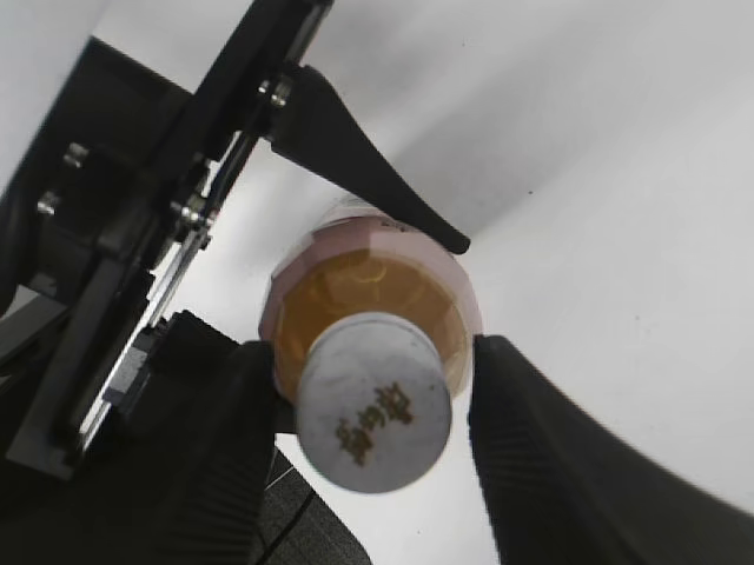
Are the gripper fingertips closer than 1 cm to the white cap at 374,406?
No

